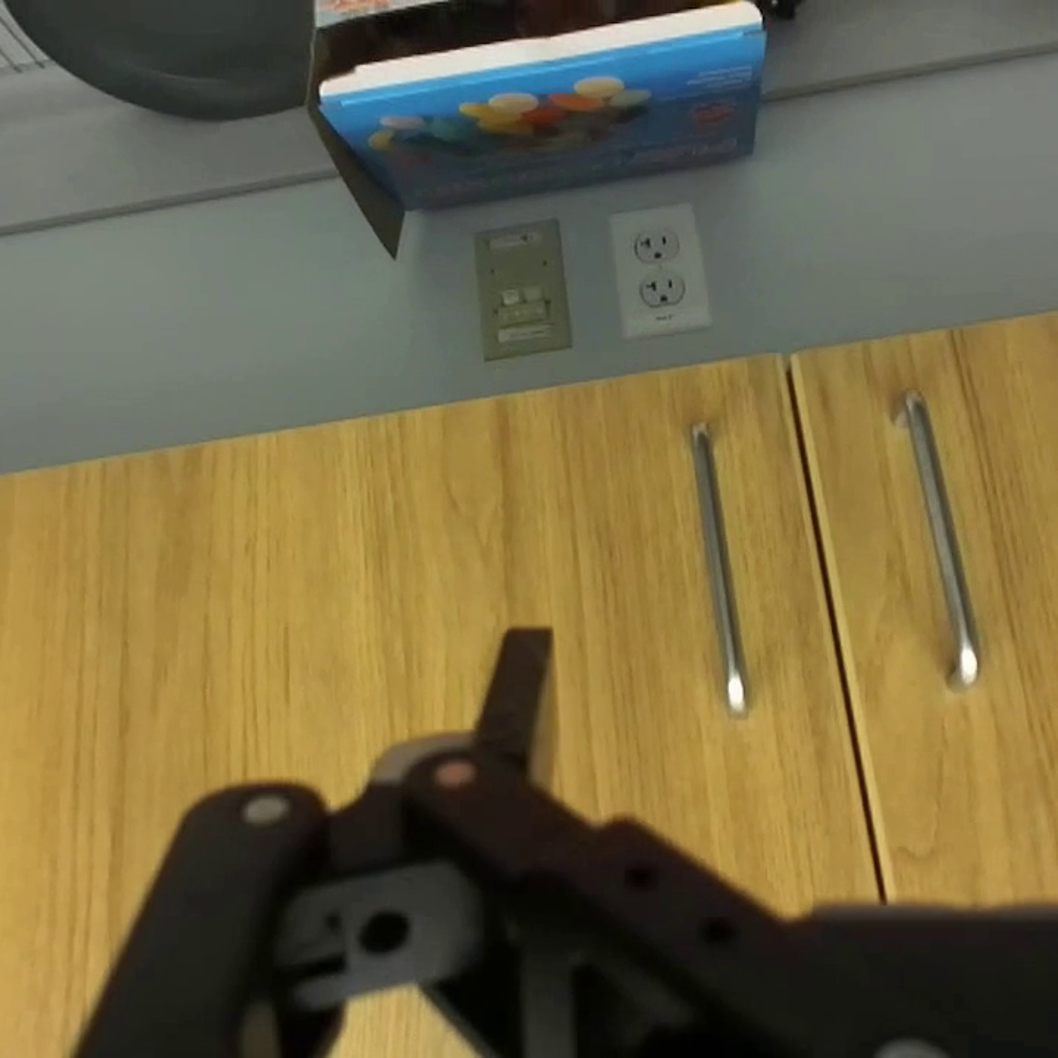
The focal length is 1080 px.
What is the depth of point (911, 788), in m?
0.375
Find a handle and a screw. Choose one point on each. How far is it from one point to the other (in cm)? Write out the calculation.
Handle: pixel (960, 612), depth ≈ 36.2 cm
Screw: pixel (268, 805), depth ≈ 10.7 cm
Difference in the image plane ≈ 14.7 cm
Depth difference = 36.2 - 10.7 = 25.5 cm
Straight-line distance = √(difference in the image plane² + depth difference²) = √(14.7² + 25.5²) = 29.4 cm
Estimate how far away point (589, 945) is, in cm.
8.8
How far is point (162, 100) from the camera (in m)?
0.883
